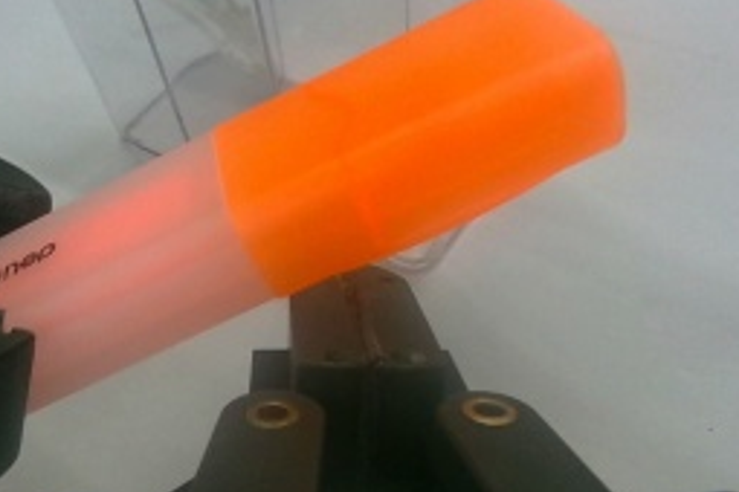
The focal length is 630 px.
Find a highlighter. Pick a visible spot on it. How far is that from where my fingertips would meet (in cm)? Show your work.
Where the fingertips would meet: at (347, 357), depth: about 11.2 cm
Highlighter: at (378, 154), depth: about 5.5 cm
Forward = object depth - fingertip depth = 5.5 - 11.2 = -5.7 cm
Right of the fingertips: about -0.2 cm
Down from the fingertips: about -2.1 cm
Total distance = sqrt(forward^2 + right^2 + down^2) = sqrt((-5.7)^2 + (-0.2)^2 + (-2.1)^2) = 6.1 cm
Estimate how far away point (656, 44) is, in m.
0.216
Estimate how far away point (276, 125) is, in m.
0.061
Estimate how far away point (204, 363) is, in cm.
16.8
